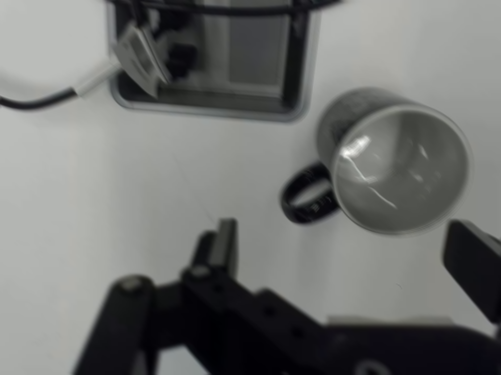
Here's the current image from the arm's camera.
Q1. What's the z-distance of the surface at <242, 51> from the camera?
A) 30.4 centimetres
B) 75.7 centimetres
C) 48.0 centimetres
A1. A

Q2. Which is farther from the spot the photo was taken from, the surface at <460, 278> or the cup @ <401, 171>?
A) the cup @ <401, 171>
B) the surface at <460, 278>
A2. A

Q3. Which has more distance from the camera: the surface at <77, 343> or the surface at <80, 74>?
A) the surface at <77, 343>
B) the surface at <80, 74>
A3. A

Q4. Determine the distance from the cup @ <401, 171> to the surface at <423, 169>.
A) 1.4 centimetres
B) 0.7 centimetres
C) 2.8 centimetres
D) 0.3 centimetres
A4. C

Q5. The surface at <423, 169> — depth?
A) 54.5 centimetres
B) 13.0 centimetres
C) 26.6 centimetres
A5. C

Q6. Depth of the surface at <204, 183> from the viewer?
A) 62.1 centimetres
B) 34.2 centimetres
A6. B

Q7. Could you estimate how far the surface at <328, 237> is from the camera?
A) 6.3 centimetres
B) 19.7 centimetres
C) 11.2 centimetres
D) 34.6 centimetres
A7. D

